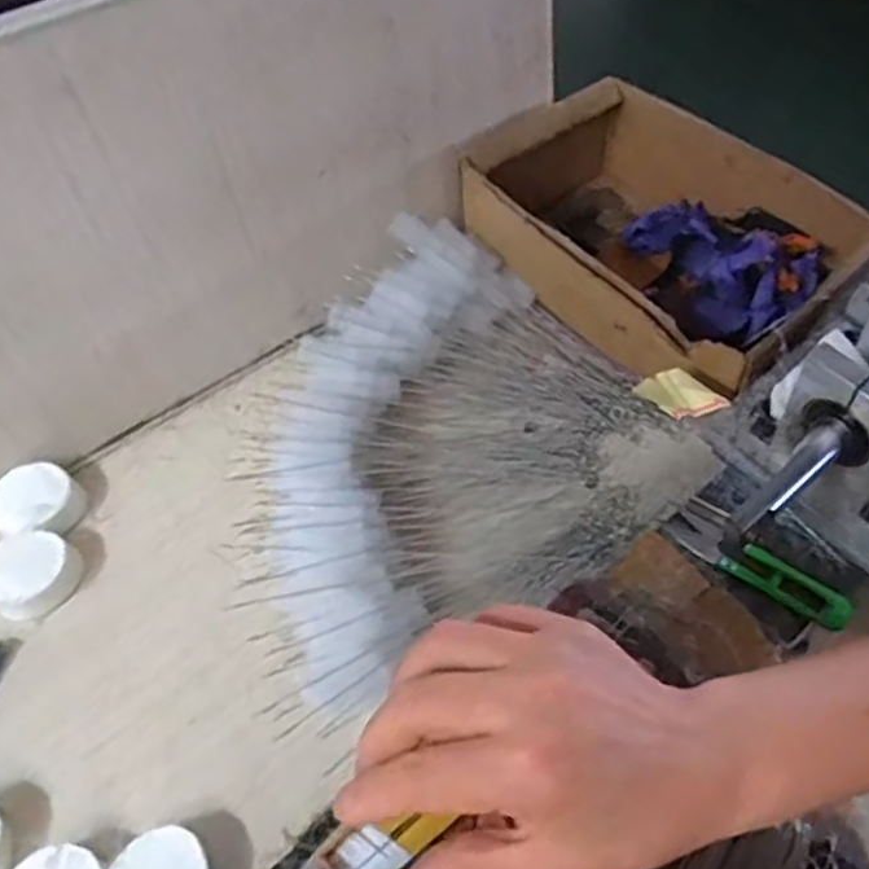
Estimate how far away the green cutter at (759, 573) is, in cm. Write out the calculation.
Edges: (678, 513), (845, 628)
Real size parallel to the image plane ≈ 11.8 cm
Size in pixels = √((845 - 678)² + (628 - 513)²) = 203 px
Focal length ≈ 830 px
Distance from the camera = focal length × real size / size in pixels = 830 × 11.8 / 203 = 48.2 cm
